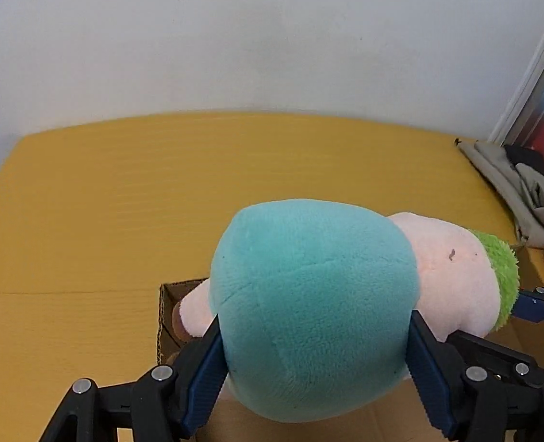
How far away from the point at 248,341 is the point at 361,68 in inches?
24.18

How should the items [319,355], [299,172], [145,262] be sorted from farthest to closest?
[299,172] > [145,262] > [319,355]

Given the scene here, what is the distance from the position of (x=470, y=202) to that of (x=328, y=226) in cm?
52.9

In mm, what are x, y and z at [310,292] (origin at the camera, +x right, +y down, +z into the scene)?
(12, 23, 91)

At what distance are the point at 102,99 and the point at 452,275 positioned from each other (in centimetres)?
63.8

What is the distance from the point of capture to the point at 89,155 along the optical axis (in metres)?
0.45

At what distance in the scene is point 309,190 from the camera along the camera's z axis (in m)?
0.44

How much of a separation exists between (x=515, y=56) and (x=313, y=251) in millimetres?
890

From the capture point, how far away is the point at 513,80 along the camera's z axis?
57.1 cm

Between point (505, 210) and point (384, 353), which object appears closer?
point (384, 353)

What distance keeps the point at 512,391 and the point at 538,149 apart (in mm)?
1024

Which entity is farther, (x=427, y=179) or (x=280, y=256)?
(x=427, y=179)

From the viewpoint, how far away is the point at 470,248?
11.6cm

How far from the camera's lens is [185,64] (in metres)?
0.49

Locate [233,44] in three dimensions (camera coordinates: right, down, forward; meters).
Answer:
(-0.082, -0.325, 0.478)

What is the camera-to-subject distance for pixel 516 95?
1.985ft

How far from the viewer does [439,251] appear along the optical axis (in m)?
0.11

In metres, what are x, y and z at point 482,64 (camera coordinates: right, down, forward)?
(0.516, -0.417, 0.537)

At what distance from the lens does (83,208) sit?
1.206ft

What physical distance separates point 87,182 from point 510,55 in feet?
3.27

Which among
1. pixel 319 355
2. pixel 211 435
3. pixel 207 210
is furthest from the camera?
pixel 207 210

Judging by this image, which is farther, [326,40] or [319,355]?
[326,40]

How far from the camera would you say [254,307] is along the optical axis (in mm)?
93
